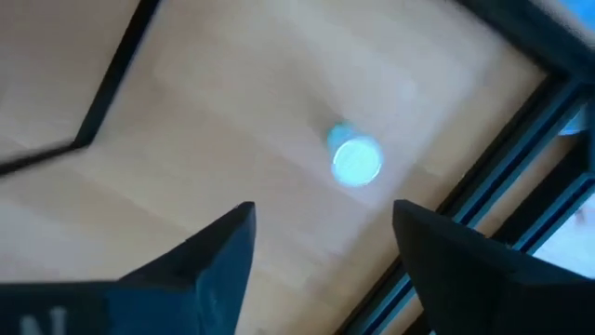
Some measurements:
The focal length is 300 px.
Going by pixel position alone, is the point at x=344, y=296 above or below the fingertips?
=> below
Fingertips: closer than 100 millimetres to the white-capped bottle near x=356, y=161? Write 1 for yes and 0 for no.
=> 1
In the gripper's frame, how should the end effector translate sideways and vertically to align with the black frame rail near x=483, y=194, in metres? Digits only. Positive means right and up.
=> 0.125, -0.040
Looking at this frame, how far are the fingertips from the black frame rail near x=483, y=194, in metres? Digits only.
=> 0.162
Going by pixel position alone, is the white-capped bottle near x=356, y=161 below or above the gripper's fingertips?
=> above
